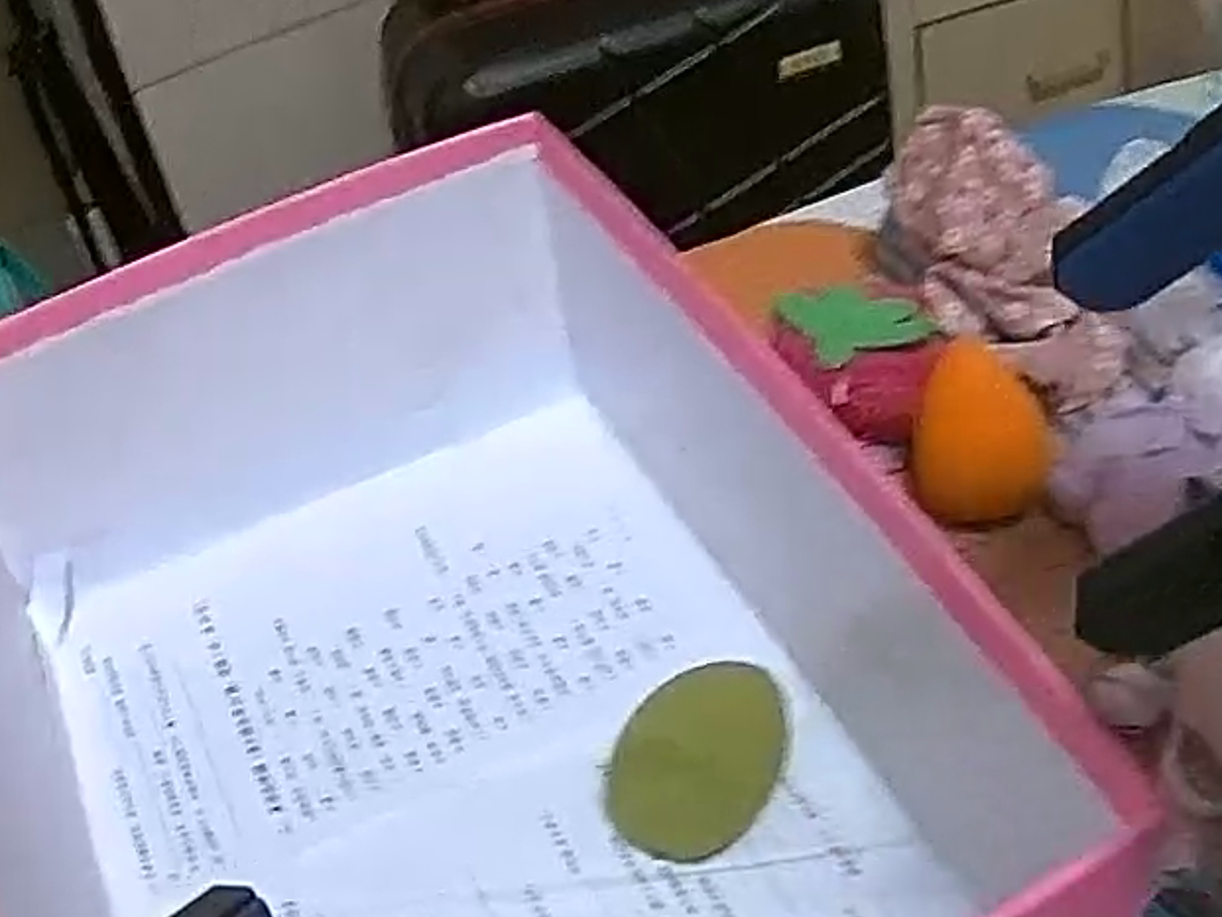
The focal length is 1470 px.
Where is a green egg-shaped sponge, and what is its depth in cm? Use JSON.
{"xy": [701, 760], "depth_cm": 38.2}
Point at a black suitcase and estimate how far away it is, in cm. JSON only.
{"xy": [632, 69], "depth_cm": 97.6}
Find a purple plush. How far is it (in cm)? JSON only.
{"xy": [1207, 424], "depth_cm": 40.8}
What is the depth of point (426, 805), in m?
0.388
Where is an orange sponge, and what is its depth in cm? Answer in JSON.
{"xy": [977, 431], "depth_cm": 42.0}
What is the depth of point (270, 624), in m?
0.440
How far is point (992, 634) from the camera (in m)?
0.277
